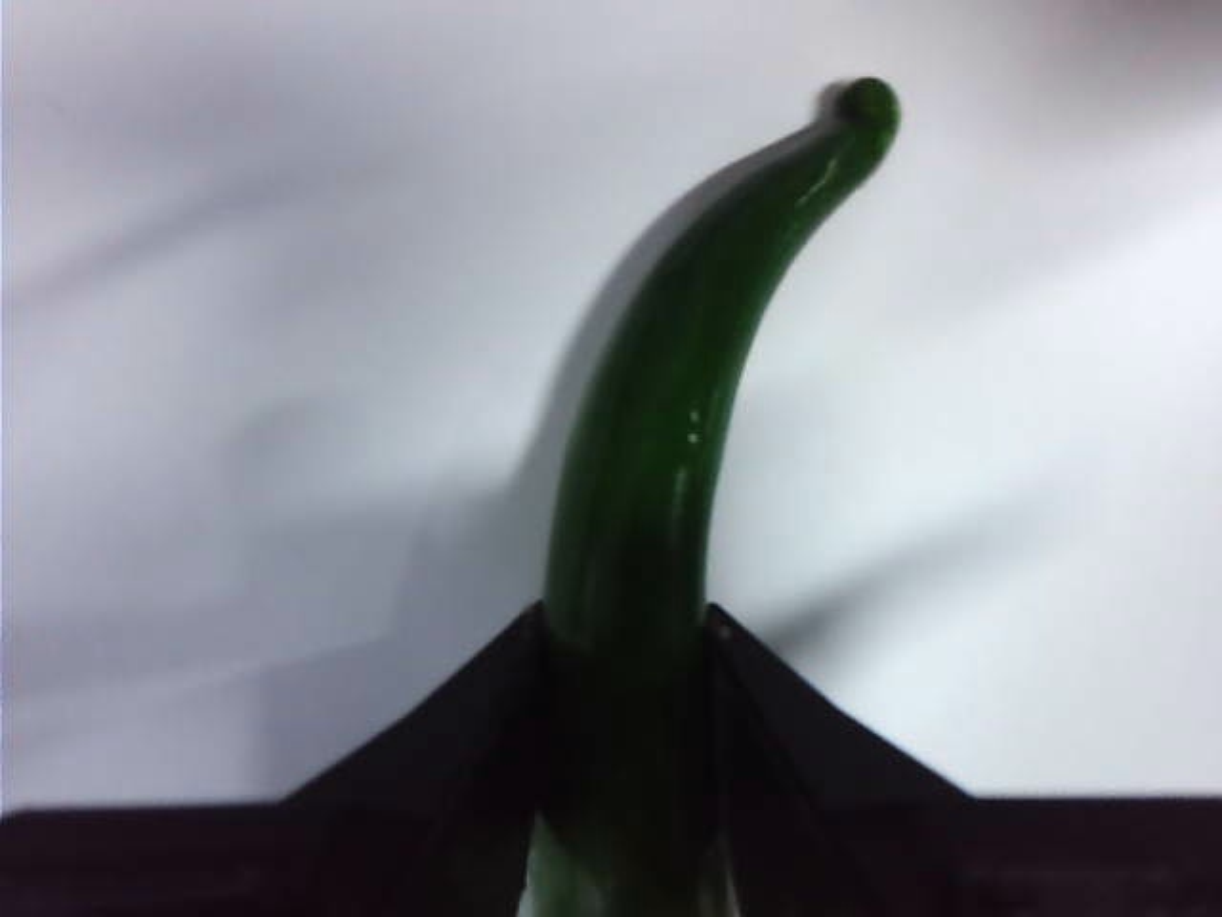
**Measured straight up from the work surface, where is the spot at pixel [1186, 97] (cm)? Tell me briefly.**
Its height is 0.0 centimetres.

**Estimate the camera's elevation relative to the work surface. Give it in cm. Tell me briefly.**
The camera is at 13.8 centimetres.

